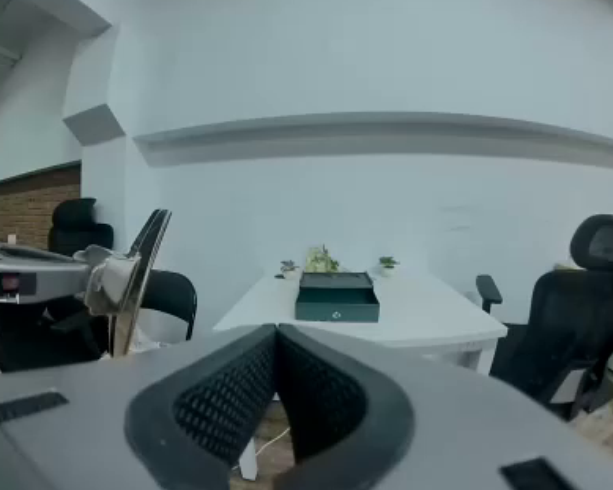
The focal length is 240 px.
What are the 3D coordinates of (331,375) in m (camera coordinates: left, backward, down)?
(-0.009, -0.080, 0.046)

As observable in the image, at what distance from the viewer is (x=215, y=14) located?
0.83m

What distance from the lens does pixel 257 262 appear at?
1.19 metres

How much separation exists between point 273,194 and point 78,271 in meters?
1.00

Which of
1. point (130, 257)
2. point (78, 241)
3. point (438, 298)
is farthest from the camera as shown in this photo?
point (78, 241)

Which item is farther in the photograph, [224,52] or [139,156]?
[139,156]

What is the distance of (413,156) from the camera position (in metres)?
1.05

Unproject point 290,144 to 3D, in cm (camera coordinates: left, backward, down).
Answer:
(7.1, -107.8, -48.6)

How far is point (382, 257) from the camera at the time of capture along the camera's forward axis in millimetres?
1102

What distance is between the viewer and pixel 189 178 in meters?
1.14

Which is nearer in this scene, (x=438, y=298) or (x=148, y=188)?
(x=438, y=298)

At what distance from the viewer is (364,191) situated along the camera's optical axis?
3.584ft

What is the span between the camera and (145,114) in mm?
943

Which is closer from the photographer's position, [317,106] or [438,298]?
[438,298]

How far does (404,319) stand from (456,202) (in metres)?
0.73

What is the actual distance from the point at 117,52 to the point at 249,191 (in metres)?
1.04

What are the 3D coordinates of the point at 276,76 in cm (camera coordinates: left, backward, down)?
(12.0, -88.1, -73.7)

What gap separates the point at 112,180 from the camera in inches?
38.90

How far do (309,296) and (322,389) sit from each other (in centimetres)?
71.1

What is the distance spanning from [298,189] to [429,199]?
24.96 inches

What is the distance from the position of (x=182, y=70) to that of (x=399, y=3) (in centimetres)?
113.4

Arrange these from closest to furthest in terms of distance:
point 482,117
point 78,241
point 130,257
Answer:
point 130,257 < point 482,117 < point 78,241

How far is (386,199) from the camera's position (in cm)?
109.2
